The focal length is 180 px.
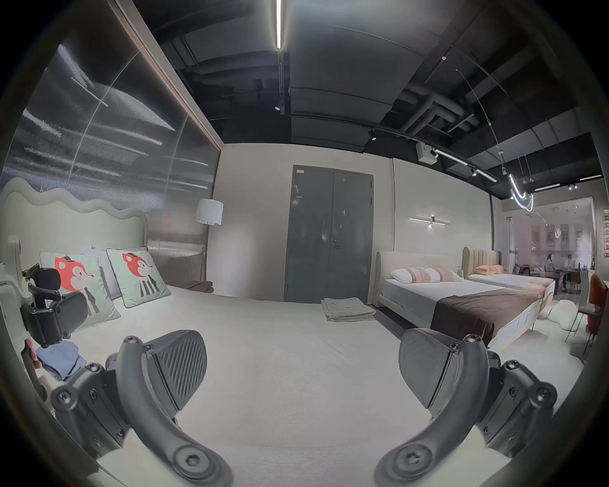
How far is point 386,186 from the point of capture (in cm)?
301.0

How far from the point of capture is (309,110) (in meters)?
2.019

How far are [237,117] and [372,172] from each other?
2.888 m

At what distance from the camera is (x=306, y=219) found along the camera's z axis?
2906mm

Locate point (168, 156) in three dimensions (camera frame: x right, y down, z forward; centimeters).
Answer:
(-156.0, -100.7, 152.3)

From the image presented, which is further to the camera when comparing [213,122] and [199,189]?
[213,122]

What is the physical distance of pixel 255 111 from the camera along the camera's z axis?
2896mm

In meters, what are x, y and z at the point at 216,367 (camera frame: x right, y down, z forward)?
(-0.290, 0.407, 0.459)

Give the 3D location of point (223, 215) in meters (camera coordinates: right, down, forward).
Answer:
(-1.360, -0.492, 2.815)

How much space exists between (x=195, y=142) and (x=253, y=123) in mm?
1385

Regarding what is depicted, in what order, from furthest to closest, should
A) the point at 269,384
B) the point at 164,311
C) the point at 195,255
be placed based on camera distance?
the point at 195,255, the point at 164,311, the point at 269,384

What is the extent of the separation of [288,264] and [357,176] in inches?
77.54

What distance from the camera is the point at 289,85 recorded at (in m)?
1.552

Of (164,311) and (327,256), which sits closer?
(164,311)

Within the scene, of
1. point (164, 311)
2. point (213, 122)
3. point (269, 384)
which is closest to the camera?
point (269, 384)

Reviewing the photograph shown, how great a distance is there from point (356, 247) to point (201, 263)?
2.546 metres

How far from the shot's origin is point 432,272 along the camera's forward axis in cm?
247.1

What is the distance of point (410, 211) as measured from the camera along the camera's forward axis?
3.005m

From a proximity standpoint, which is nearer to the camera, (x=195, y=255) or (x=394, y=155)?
(x=195, y=255)

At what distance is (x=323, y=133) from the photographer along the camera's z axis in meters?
2.586

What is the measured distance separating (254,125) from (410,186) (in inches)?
128.77

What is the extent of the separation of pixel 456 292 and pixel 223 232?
134.68 inches

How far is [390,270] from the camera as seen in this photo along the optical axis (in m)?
2.703
